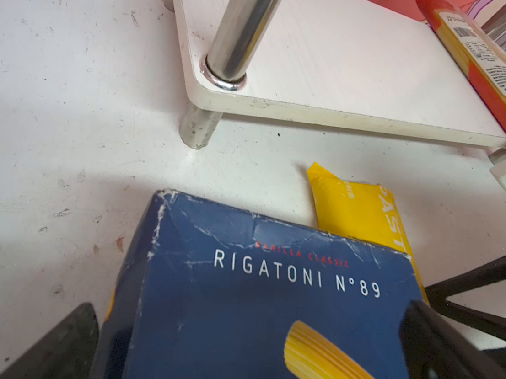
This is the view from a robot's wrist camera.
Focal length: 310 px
> Where along the depth axis is the dark blue rigatoni box seen at (249, 330), counting from the camera in cm?
about 11.4 centimetres
> Relative to the gripper's current aim, how far over and up or down is the dark blue rigatoni box seen at (249, 330) in cm?
right 0.2 centimetres; down 2.0 centimetres
